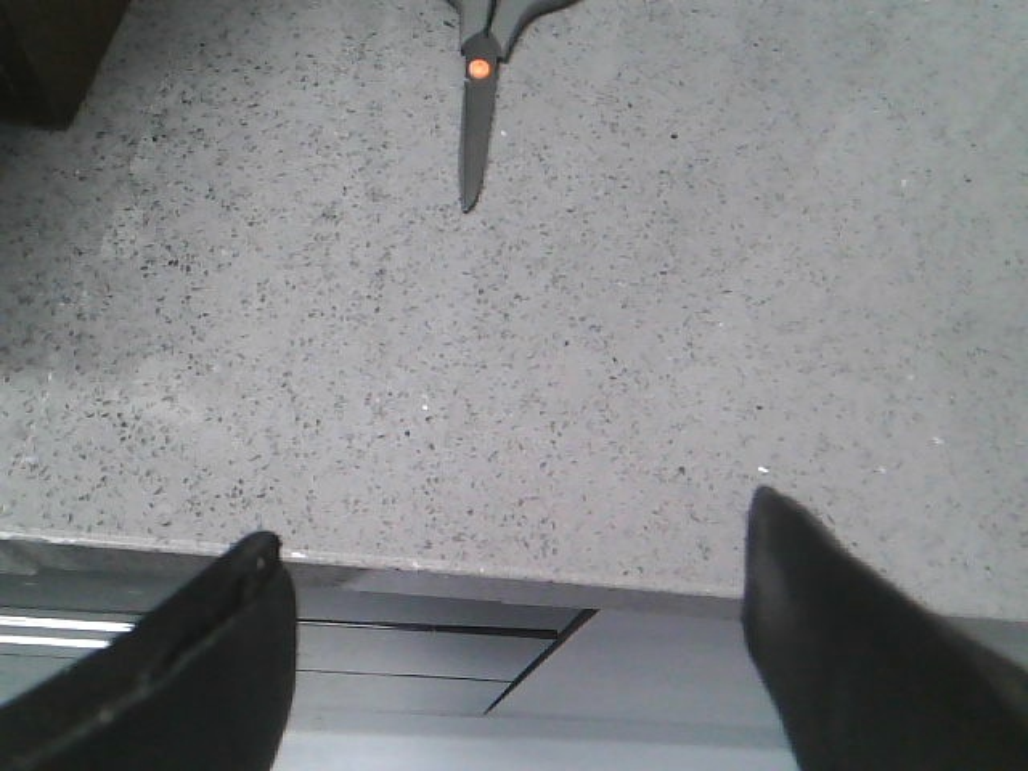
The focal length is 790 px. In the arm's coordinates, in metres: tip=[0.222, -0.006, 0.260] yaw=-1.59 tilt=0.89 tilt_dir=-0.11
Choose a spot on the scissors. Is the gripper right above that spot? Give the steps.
Scissors: pixel (484, 48)
Spot straight below the gripper: (476, 717)
Offset right in the picture ≈ 0.001 m
Offset up in the picture ≈ 0.294 m
Picture right, in the arm's axes = (cos(yaw), sin(yaw)) = (cos(-1.59), sin(-1.59)) = (-0.019, -1.000)
Picture up, in the arm's axes = (-sin(yaw), cos(yaw)) = (1.000, -0.019)
Move = offset right × picture right + offset up × picture up = 0.001 × (-0.019, -1.000) + 0.294 × (1.000, -0.019) = (0.294, -0.007) m
Target = tip + move = (0.222, -0.006) + (0.294, -0.007) = (0.516, -0.013) m
Distance to move = √(0.294² + (-0.007)²) = 0.294 m
Lined up (within 0.02 m)? 0.294 ≥ 0.02, so no
